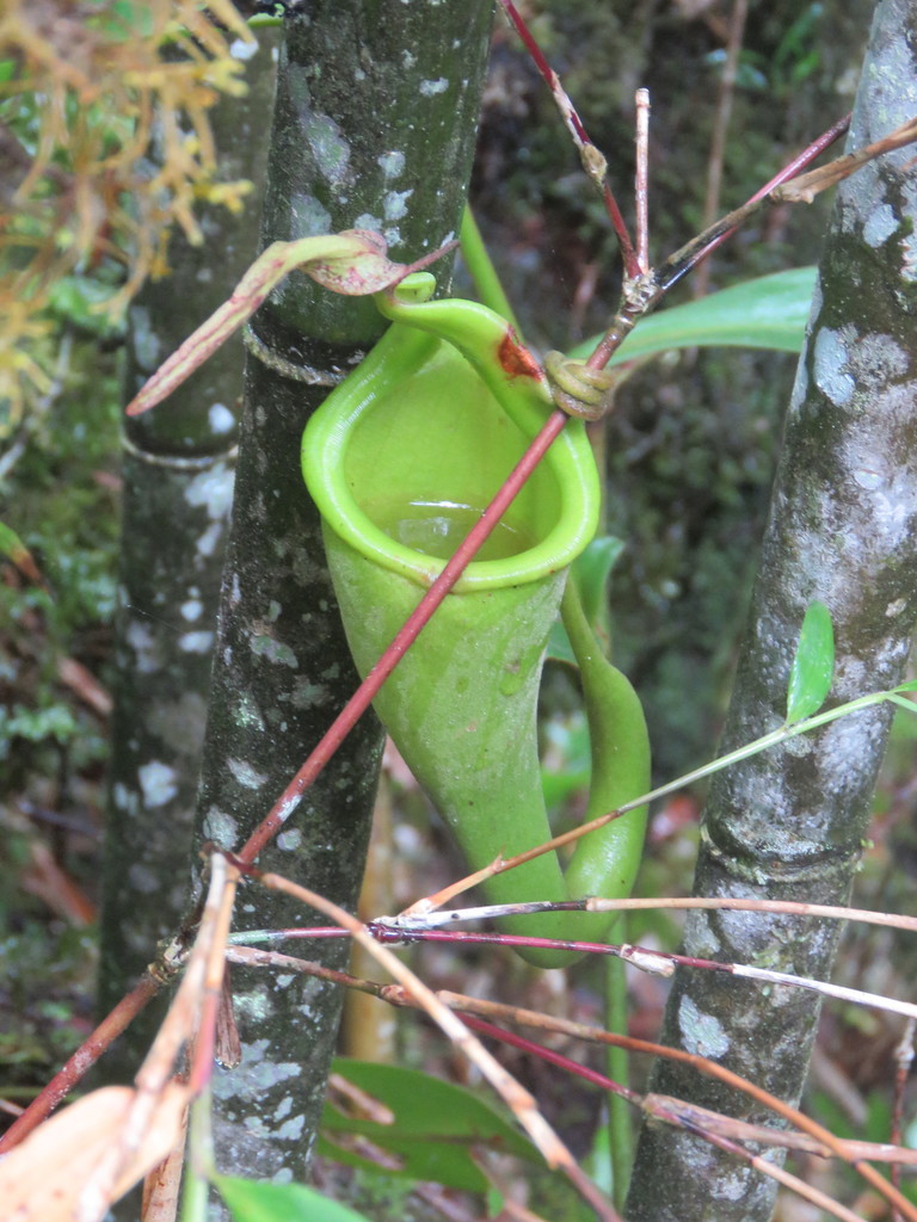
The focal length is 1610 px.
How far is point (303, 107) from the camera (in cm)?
31.5
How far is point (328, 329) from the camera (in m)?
0.324
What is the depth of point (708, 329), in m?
0.481
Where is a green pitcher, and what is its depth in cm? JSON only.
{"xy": [498, 606], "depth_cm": 32.0}
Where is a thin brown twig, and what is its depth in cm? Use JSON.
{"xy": [644, 180], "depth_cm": 32.3}
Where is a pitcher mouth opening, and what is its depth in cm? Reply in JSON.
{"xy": [445, 479], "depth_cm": 34.9}
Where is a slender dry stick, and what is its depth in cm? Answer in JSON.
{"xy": [751, 209], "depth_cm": 30.5}
